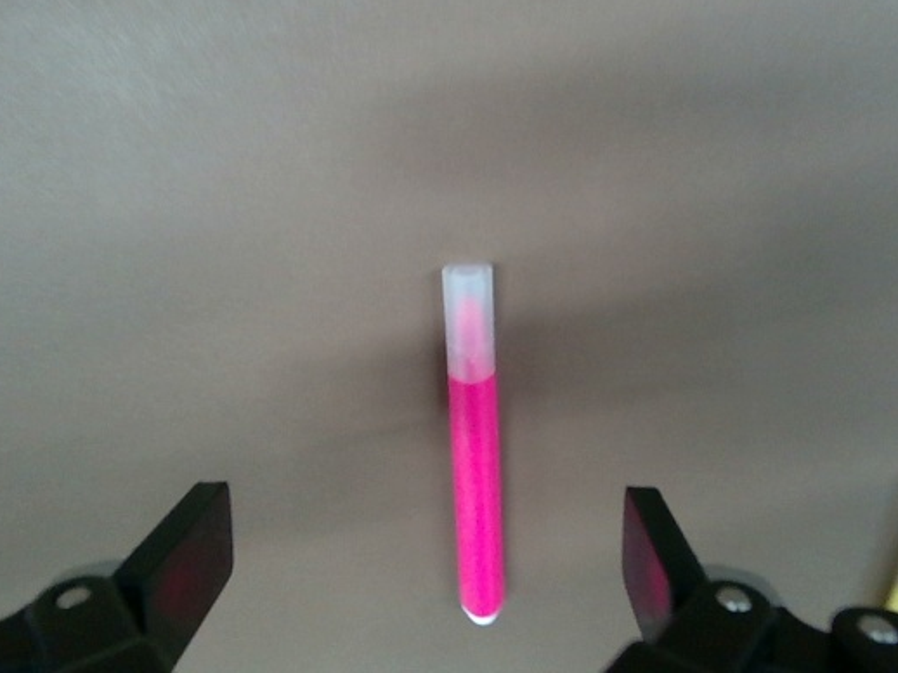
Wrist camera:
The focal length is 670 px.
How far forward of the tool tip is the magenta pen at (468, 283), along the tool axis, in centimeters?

5.2

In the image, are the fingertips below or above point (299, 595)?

above

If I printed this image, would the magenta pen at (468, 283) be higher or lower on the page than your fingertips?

higher

